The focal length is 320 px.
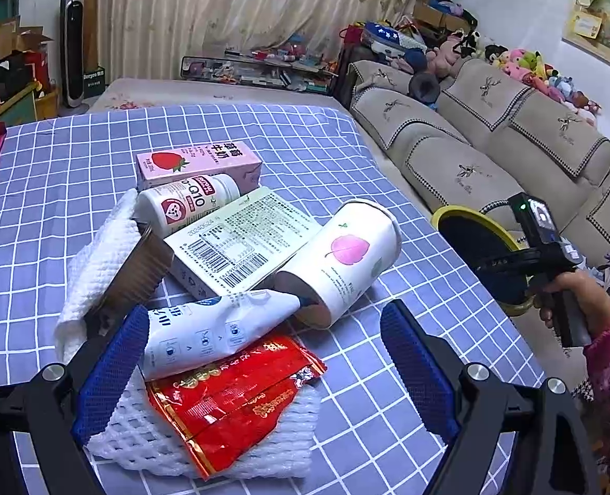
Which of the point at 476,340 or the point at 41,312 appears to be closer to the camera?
the point at 41,312

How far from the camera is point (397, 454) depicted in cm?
17.6

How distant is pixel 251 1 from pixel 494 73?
6.559 feet

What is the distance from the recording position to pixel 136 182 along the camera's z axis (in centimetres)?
29.5

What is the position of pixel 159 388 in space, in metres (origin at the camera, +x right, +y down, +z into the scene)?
(-0.073, 0.076, 0.143)

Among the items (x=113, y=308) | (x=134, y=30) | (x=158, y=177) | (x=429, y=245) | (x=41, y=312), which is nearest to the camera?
(x=113, y=308)

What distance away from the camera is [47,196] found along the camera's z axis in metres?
0.24

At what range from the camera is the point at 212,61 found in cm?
216.4

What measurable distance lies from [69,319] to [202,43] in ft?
9.23

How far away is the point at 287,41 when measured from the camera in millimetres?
2370

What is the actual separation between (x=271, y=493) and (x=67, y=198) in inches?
12.11

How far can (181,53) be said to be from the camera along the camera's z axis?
218.6 cm

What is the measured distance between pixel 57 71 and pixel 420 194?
251.0 centimetres

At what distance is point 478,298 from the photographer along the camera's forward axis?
0.31 metres

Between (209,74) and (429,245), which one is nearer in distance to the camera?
(429,245)

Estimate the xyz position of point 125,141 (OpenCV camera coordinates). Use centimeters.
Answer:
(-22.0, -13.0, 33.4)

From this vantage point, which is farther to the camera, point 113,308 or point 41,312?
point 41,312

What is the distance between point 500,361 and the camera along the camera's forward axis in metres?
0.25

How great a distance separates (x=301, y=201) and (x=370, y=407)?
218 millimetres

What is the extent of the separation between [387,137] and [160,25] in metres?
2.03

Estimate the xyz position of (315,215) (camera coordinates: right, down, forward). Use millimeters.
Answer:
(11, -32, 326)

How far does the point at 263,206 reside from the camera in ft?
0.88

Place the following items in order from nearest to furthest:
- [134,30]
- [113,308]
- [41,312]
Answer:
[113,308] < [41,312] < [134,30]
